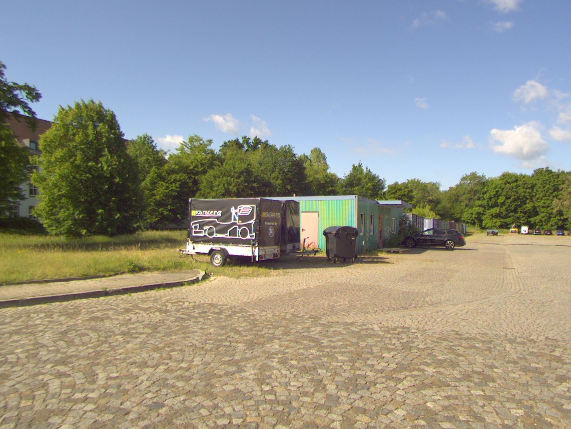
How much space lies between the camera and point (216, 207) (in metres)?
14.9

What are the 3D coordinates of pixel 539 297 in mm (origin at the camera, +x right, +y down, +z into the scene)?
(5372, 1695, 9049)

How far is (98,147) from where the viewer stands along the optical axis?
38.3 metres

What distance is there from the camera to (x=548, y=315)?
724 centimetres

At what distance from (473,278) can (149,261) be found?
31.4ft

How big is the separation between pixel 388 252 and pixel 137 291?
47.3ft

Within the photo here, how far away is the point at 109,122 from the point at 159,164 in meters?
23.9

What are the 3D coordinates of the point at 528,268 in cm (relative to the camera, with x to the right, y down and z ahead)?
(871, 185, 1532)

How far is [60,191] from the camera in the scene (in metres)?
34.6

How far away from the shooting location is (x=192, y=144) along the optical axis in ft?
248

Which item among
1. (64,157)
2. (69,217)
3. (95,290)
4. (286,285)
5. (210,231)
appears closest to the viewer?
(95,290)

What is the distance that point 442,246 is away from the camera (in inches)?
1066

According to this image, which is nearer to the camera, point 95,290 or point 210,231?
point 95,290

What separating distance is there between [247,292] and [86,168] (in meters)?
36.1

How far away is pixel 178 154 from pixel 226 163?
28.0 metres

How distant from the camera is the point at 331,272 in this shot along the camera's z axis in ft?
41.7

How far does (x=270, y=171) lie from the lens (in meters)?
60.9

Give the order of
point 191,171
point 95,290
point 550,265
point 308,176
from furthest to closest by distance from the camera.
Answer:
1. point 191,171
2. point 308,176
3. point 550,265
4. point 95,290

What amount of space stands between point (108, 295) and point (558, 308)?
8992 millimetres

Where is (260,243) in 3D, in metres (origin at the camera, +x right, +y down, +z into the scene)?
(-0.86, 0.96, 14.38)

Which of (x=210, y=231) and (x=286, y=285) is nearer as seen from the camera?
(x=286, y=285)

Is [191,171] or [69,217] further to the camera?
[191,171]

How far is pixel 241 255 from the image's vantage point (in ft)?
53.5
